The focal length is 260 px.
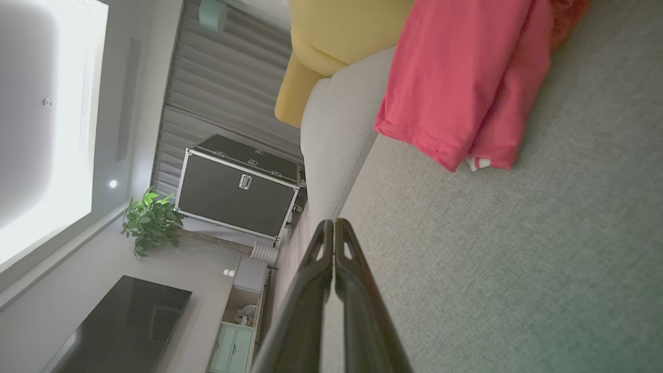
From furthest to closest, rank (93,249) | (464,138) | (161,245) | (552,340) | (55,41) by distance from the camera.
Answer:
(161,245) > (93,249) > (55,41) > (464,138) > (552,340)

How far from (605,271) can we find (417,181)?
14.9 centimetres

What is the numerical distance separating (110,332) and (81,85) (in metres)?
2.323

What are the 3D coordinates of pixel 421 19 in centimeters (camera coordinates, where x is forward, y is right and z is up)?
(21.3, 7.7, 15.9)

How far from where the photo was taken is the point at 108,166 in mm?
3043

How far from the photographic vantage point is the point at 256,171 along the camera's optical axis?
2649 millimetres

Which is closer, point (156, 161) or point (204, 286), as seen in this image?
point (204, 286)

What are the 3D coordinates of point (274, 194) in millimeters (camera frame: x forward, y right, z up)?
(2771, -624, 135)

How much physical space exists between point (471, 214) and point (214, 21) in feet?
10.869

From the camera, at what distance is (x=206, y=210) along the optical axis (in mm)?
2742

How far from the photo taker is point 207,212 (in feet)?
9.036

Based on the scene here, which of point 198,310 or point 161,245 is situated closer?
point 198,310

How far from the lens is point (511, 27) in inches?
5.50

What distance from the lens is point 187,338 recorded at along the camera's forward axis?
2.404 m

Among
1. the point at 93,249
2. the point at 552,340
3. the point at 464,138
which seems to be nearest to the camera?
the point at 552,340

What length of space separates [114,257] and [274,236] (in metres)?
1.796

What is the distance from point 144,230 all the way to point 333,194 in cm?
323.4

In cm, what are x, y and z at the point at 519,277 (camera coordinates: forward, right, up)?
(13.1, 9.8, -3.7)

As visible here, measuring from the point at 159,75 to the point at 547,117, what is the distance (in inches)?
158.16

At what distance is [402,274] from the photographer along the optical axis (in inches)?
8.36

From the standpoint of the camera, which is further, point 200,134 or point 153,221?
point 200,134

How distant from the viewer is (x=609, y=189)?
10.7 cm

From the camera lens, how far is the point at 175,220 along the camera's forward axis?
3232 millimetres
